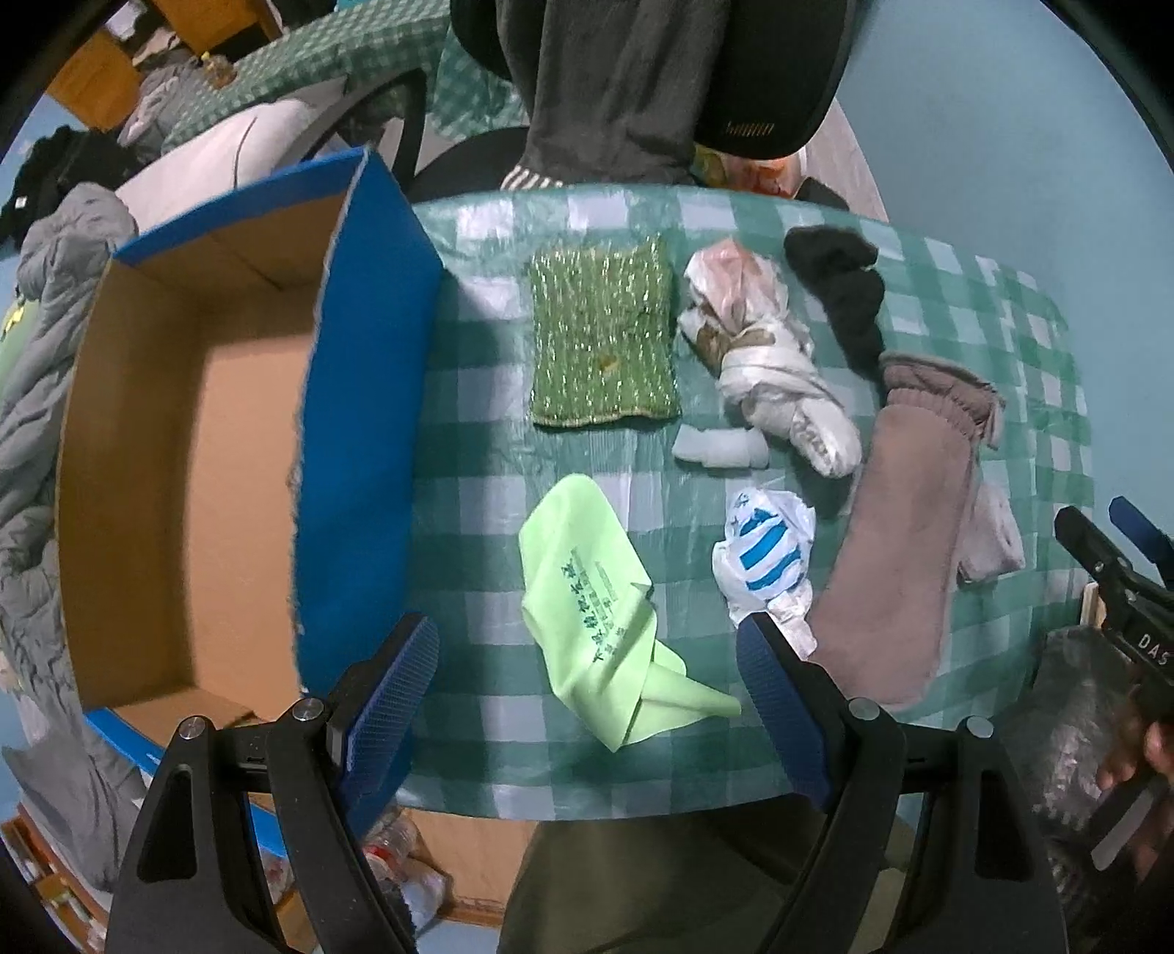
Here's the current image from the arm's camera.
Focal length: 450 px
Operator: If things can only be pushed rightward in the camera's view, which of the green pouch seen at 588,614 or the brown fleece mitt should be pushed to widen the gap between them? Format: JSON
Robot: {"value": "the brown fleece mitt"}
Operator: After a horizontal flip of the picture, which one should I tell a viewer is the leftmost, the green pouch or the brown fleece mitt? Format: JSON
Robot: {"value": "the brown fleece mitt"}
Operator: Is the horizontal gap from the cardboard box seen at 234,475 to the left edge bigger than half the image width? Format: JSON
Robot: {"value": "no"}
